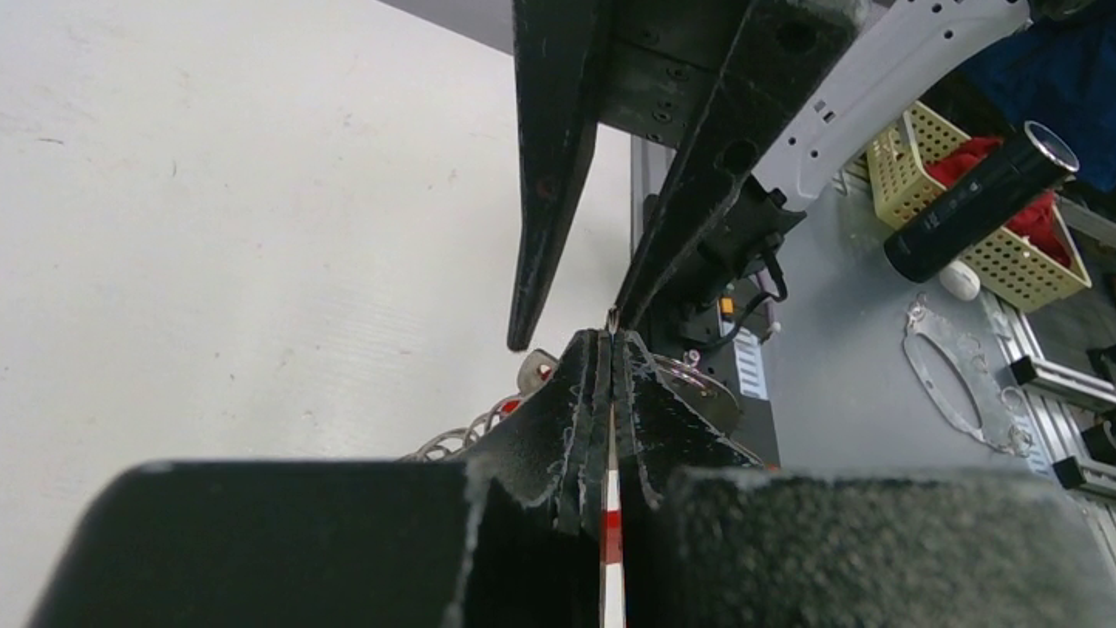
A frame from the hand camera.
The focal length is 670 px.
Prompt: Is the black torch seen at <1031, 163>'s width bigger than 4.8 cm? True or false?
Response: true

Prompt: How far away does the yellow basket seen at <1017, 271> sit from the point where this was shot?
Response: about 86.0 cm

